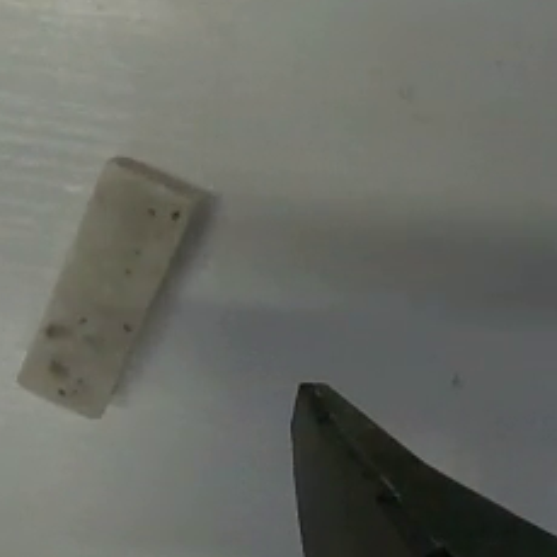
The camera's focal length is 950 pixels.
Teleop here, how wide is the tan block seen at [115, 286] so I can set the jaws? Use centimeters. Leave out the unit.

2.2

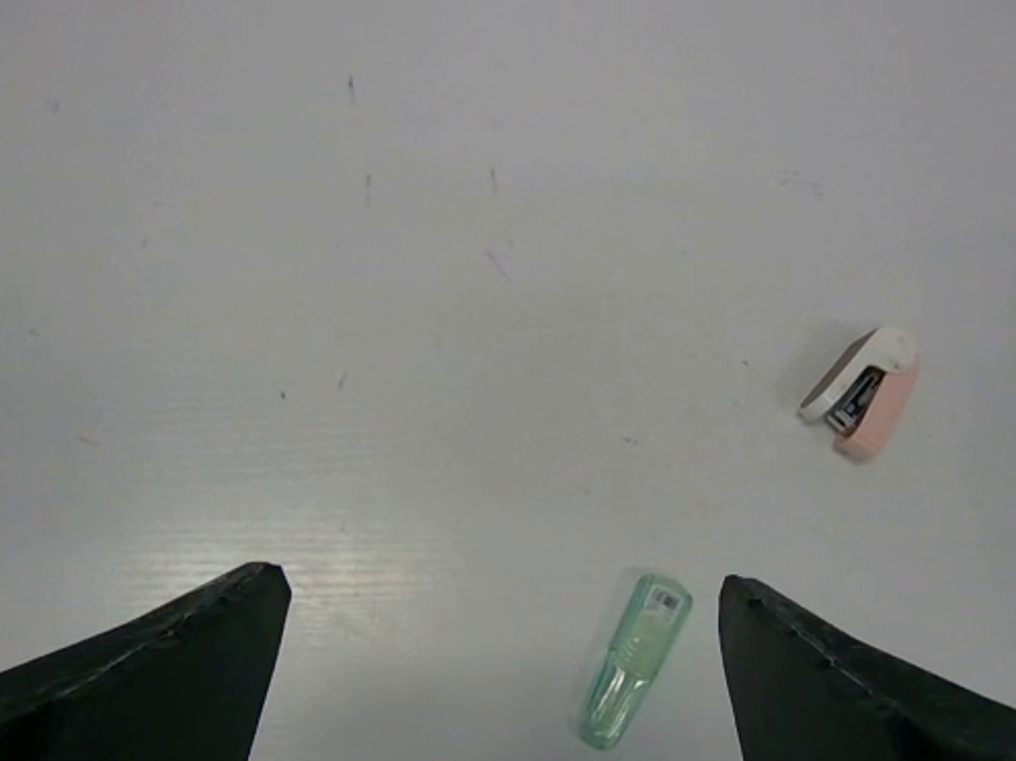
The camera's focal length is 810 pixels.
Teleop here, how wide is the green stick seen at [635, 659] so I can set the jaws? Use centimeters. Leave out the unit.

2.5

